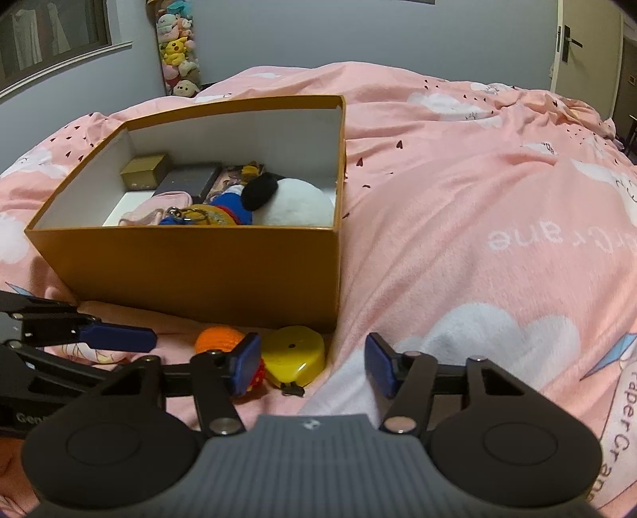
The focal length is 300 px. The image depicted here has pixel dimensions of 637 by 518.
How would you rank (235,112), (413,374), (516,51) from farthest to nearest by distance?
(516,51) > (235,112) > (413,374)

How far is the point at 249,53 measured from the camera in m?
1.624

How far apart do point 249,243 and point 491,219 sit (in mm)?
152

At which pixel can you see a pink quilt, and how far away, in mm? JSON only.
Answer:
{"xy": [477, 207], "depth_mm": 197}

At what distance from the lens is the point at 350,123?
0.439 meters

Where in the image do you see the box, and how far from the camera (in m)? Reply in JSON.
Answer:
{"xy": [199, 263], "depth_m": 0.190}

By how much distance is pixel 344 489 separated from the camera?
0.123ft

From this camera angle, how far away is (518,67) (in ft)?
4.055

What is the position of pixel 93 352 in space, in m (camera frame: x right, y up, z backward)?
(-0.200, -0.077, -0.208)

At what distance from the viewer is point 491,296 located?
0.126 meters

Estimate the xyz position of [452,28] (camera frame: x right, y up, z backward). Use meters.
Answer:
(0.856, 1.483, -1.249)

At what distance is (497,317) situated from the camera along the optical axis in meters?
0.118

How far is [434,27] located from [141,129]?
6.189ft

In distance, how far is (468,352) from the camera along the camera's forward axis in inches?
4.69

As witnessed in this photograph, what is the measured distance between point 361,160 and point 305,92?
0.268 metres

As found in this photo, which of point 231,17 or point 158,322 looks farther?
point 231,17

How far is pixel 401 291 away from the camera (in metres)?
0.176

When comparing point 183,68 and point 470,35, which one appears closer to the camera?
point 470,35

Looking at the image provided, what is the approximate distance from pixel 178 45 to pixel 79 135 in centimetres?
159.1

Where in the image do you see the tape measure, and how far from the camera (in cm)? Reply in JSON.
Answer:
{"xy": [294, 356], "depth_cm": 20.7}
